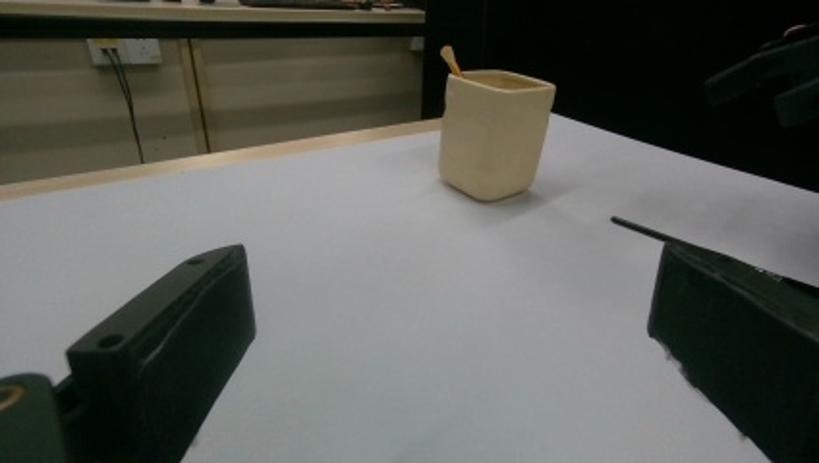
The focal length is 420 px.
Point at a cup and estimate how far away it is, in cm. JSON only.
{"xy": [499, 101], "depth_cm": 36.1}
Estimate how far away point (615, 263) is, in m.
0.339
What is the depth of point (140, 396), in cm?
5.5
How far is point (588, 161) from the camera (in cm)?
54.6
